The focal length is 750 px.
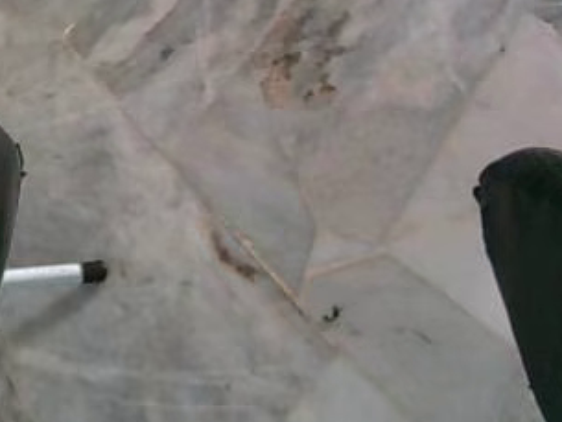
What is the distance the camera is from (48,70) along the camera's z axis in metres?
1.100

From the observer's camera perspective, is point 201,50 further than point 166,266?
Yes

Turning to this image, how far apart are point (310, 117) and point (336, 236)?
0.575 ft

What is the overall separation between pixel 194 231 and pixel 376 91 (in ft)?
0.970

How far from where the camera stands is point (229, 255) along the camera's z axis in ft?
2.927

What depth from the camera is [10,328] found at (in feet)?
2.924

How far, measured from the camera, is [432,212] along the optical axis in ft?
2.880

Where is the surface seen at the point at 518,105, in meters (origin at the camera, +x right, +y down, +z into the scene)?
(0.283, -0.128, 0.929)

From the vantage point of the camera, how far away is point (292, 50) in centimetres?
103.2

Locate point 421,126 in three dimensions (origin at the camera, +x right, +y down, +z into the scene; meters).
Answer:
(0.169, -0.105, 0.937)

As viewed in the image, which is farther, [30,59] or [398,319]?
[30,59]

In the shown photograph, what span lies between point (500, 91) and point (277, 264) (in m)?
0.349

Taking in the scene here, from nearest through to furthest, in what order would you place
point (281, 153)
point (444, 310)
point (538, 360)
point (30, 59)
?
point (538, 360) → point (444, 310) → point (281, 153) → point (30, 59)

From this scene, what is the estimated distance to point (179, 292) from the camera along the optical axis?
2.886ft

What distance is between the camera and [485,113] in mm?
931

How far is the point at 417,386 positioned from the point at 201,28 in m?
0.590

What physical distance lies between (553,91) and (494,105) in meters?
0.071

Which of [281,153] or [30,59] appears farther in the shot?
[30,59]

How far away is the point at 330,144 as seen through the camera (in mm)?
944

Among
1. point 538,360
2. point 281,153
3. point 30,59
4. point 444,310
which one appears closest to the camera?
point 538,360

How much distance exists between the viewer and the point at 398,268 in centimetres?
85.2

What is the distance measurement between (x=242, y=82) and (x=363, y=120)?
18.2 centimetres

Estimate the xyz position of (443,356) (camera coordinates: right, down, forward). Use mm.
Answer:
(160, 145, 798)
